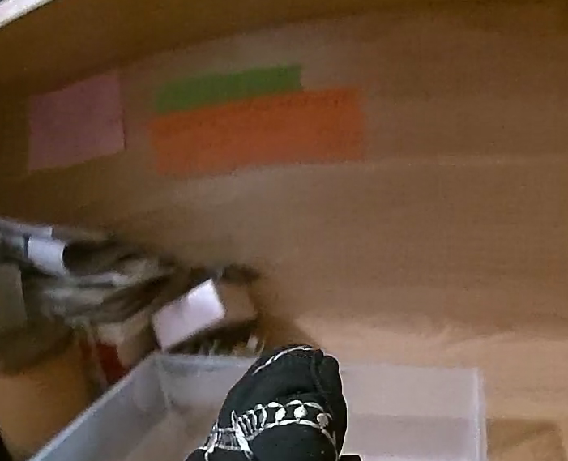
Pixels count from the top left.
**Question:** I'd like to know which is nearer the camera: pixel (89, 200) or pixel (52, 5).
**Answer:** Pixel (52, 5).

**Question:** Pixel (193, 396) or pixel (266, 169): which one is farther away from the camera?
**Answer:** Pixel (266, 169).

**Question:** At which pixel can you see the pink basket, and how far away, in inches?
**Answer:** This photo doesn't show any pink basket.

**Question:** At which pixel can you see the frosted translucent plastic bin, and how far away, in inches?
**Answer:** (417, 453), 13 in

